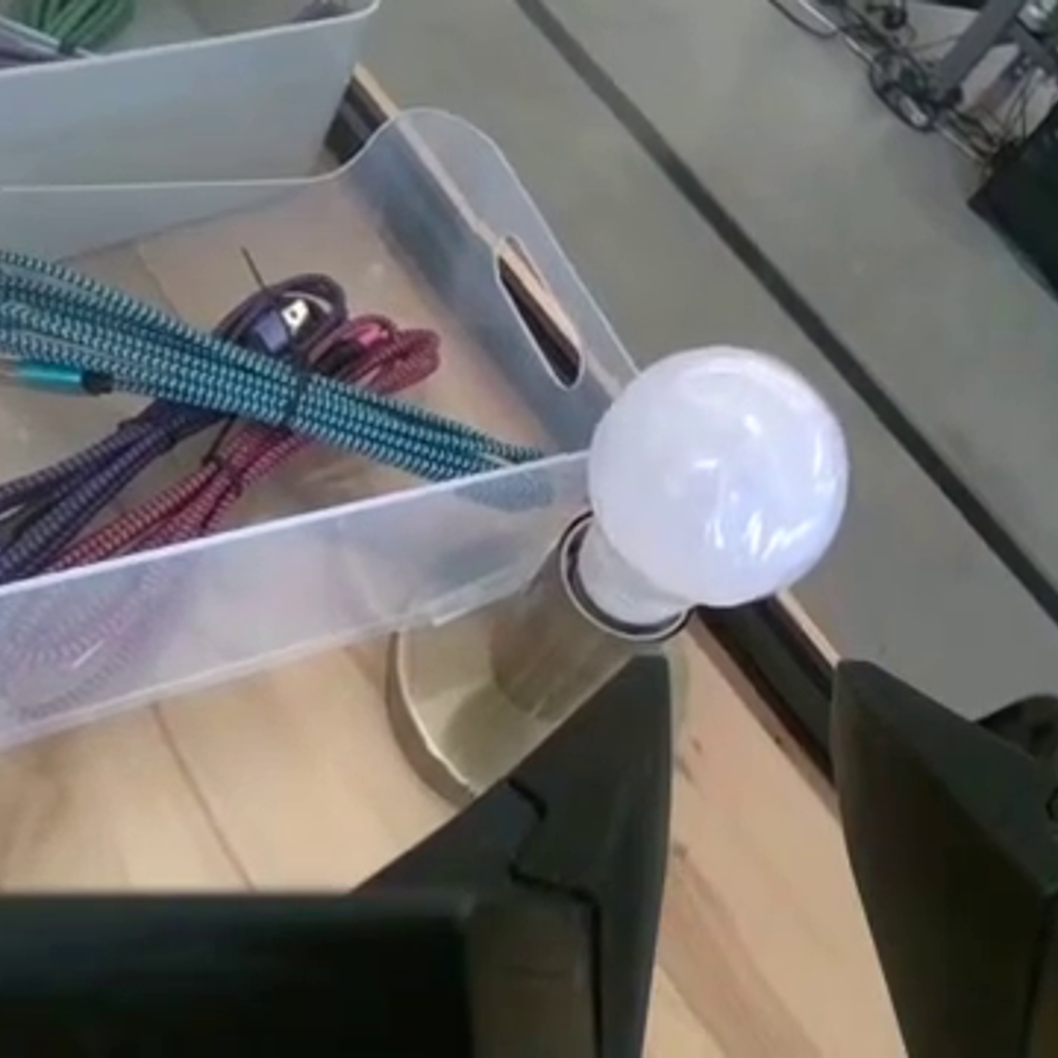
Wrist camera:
How wide is the light bulb, so I know how far to open the claw?
A) 56 millimetres
B) 84 millimetres
A) 56 millimetres
Please tell me the depth of the white bulb lamp as seen from the camera.
A) 51 millimetres
B) 403 millimetres
C) 101 millimetres
D) 202 millimetres
D) 202 millimetres
